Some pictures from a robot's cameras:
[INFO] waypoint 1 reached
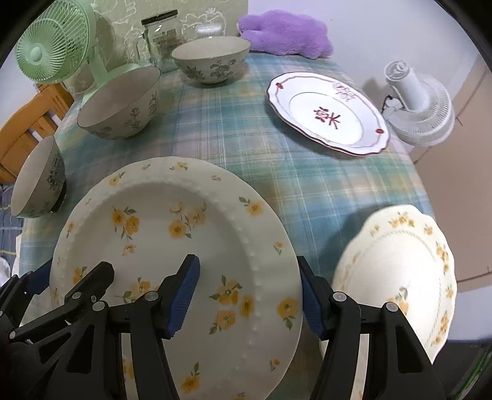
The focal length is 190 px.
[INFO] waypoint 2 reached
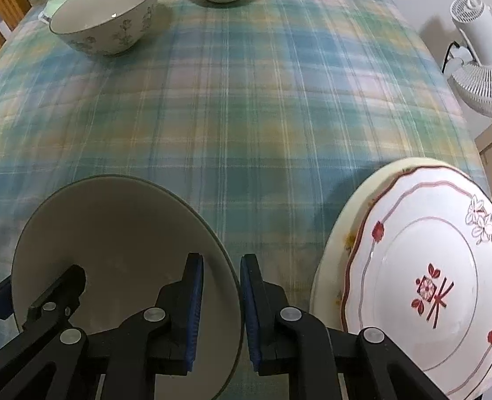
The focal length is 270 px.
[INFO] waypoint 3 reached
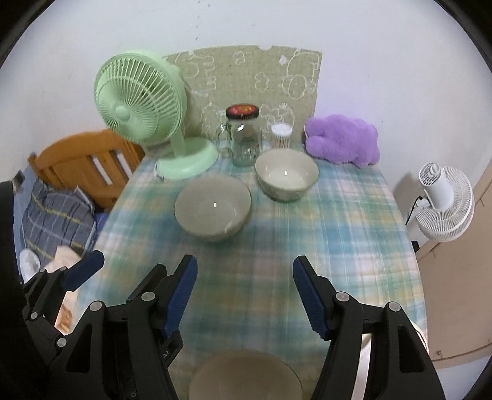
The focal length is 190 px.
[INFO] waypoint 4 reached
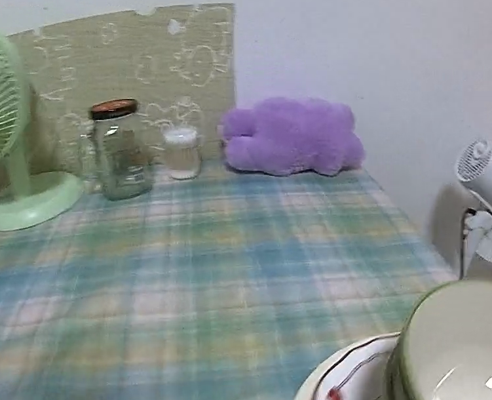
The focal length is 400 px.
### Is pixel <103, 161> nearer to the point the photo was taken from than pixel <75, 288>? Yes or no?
no

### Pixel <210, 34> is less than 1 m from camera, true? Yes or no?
yes

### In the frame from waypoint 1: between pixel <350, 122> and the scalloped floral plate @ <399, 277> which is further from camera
pixel <350, 122>

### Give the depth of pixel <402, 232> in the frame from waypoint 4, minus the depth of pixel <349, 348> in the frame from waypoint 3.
0.457 m

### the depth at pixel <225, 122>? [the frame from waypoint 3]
0.499 m

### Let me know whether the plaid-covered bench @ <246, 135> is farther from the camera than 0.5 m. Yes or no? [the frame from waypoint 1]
no

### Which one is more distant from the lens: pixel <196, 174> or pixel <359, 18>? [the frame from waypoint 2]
pixel <359, 18>

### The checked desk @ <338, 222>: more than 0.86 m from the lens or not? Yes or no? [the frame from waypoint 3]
no

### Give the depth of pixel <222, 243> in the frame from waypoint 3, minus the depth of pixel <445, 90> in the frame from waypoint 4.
-0.384 m

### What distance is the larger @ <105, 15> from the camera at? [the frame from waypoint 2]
0.236 m

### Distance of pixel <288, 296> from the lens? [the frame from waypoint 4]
0.387 m

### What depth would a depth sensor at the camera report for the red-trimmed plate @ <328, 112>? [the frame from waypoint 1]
0.231 m

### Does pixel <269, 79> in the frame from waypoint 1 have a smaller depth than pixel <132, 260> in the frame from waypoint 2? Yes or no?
no

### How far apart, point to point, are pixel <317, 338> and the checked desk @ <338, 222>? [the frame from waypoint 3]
0.223 m

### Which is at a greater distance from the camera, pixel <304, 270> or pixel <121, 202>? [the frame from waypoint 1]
pixel <121, 202>

